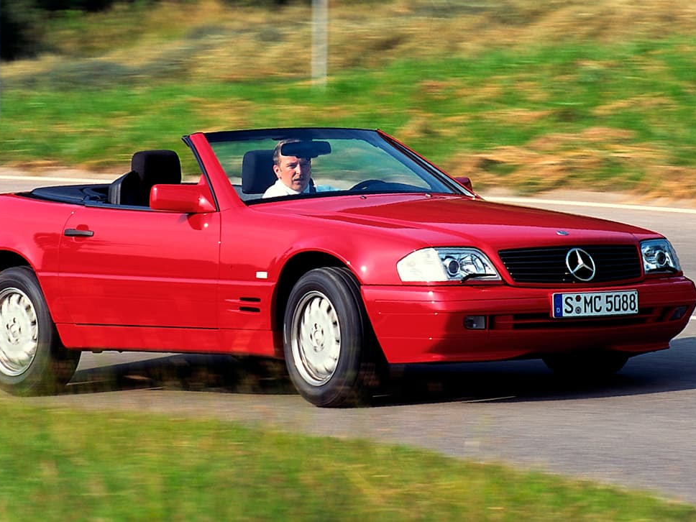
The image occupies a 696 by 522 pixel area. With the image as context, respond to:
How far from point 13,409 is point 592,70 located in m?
28.2

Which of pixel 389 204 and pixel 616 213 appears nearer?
pixel 389 204

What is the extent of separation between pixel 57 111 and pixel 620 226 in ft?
94.0

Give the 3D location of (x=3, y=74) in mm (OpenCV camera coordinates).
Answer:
(-6633, -3590, 53938)

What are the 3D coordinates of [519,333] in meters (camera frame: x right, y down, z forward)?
(0.78, 0.33, 12.84)

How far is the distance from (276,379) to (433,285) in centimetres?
287

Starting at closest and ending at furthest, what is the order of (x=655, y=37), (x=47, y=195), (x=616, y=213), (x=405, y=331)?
(x=405, y=331) → (x=47, y=195) → (x=616, y=213) → (x=655, y=37)

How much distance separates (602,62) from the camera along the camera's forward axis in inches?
1604

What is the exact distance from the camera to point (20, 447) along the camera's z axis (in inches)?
416

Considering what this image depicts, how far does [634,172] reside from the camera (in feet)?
101

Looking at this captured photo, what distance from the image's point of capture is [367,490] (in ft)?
30.0

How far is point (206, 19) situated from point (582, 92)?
3444cm

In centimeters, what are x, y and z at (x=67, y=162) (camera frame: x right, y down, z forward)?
(-350, -123, 3509)

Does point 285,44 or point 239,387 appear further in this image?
point 285,44

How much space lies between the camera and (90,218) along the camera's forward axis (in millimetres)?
14723

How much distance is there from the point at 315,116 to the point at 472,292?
86.9 feet

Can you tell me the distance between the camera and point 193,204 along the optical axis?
45.9 feet

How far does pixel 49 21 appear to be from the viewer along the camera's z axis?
73.6 meters

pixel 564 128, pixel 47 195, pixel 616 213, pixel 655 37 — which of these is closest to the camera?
pixel 47 195

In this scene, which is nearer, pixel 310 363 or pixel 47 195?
pixel 310 363

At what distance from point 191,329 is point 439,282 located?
186 cm

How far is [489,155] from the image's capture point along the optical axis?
108ft

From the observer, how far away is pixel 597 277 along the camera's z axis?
1329cm
